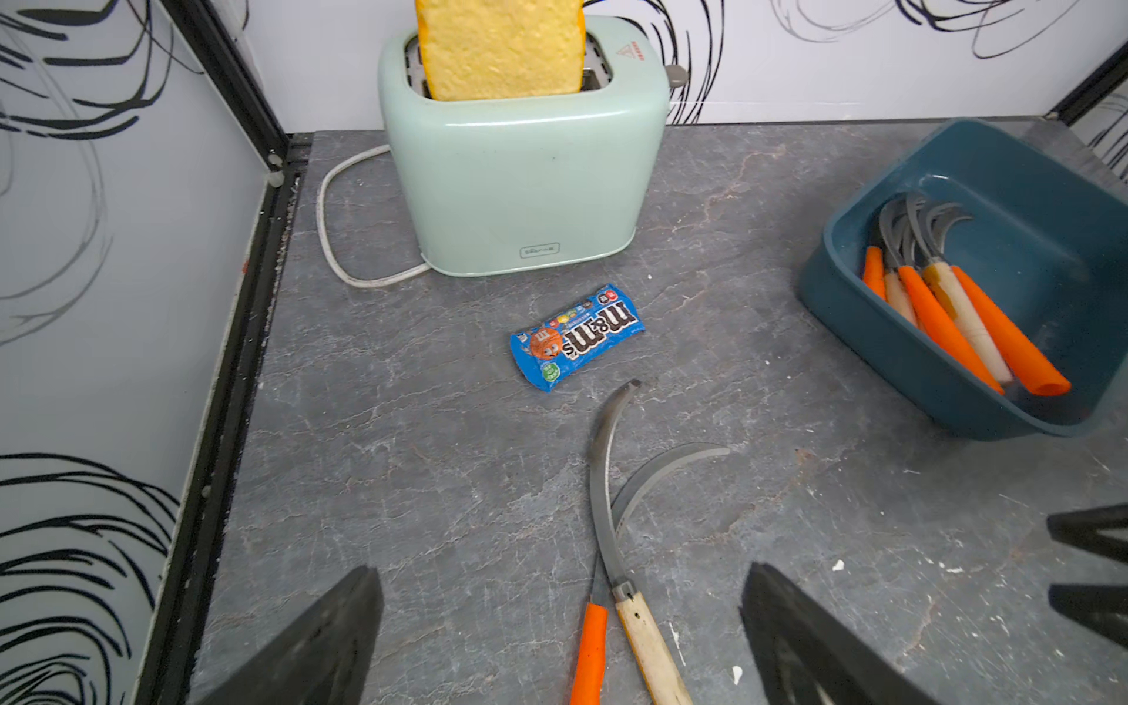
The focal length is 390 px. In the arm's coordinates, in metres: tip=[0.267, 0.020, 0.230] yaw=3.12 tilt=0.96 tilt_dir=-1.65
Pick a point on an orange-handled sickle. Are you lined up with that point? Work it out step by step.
Orange-handled sickle: at (593, 640)
Going straight down, the gripper lands at: (534, 580)
Error right in the image ≈ 0.041 m
Error up in the image ≈ -0.033 m
Image right, in the arm's axes = (cos(yaw), sin(yaw)) = (cos(3.12), sin(3.12)) = (-1.000, 0.022)
Image up, in the arm's axes = (-sin(yaw), cos(yaw)) = (-0.022, -1.000)
Move = error right × image right + error up × image up = 0.041 × (-1.000, 0.022) + (-0.033) × (-0.022, -1.000) = (-0.040, 0.034) m
New position = tip + move = (0.267, 0.020) + (-0.040, 0.034) = (0.227, 0.054) m
Distance to move = √((-0.040)² + 0.034²) = 0.052 m
Lined up (within 0.02 m)? 0.052 ≥ 0.02, so no
